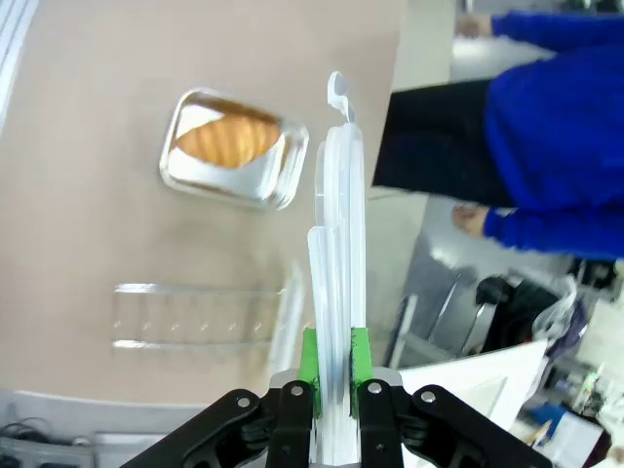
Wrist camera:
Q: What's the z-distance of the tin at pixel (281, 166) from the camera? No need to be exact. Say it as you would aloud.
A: Fifty centimetres.
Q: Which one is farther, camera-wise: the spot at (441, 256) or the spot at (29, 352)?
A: The spot at (441, 256).
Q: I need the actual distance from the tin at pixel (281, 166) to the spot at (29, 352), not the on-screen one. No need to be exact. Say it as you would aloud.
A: Forty-eight centimetres.
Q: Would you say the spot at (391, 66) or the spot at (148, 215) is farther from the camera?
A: The spot at (391, 66).
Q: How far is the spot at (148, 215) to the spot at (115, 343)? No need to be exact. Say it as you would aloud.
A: Twenty centimetres.
